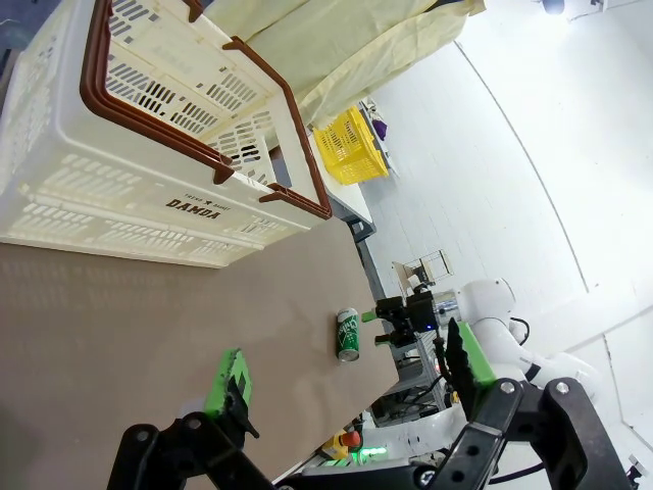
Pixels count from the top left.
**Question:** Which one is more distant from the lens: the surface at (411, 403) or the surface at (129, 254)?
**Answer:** the surface at (411, 403)

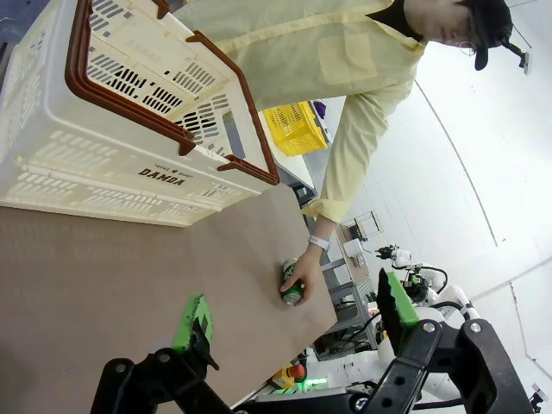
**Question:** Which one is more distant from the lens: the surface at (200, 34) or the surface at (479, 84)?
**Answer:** the surface at (479, 84)

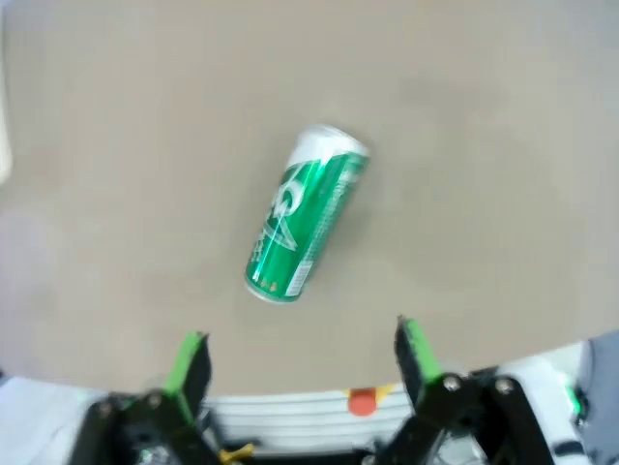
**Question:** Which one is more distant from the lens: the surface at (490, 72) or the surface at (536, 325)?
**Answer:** the surface at (536, 325)

